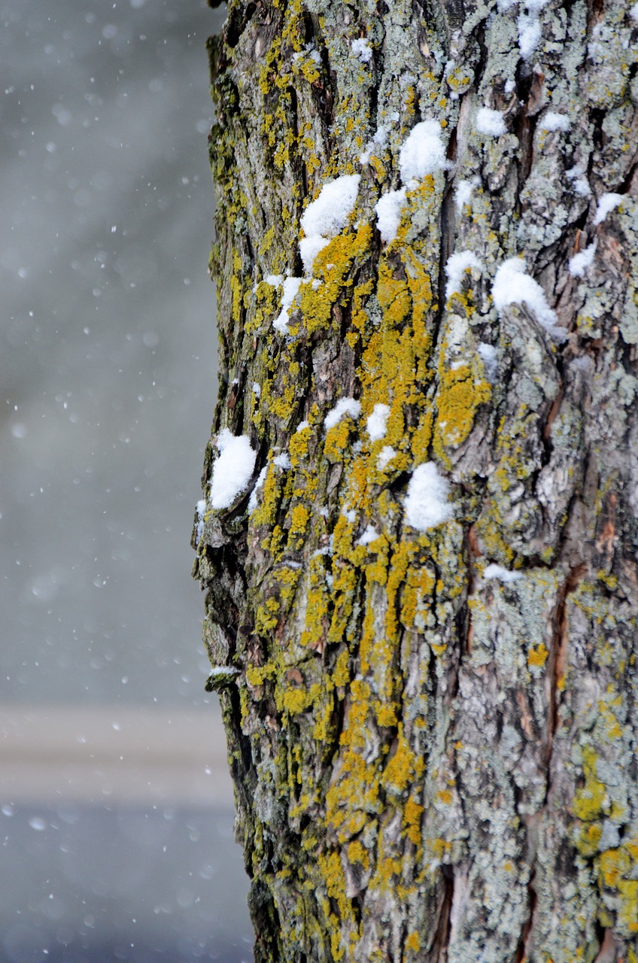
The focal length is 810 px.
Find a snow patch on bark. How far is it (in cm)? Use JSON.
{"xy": [326, 216], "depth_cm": 32.8}
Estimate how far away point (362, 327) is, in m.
0.32
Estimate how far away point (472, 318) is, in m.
0.30
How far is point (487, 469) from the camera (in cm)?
29.5
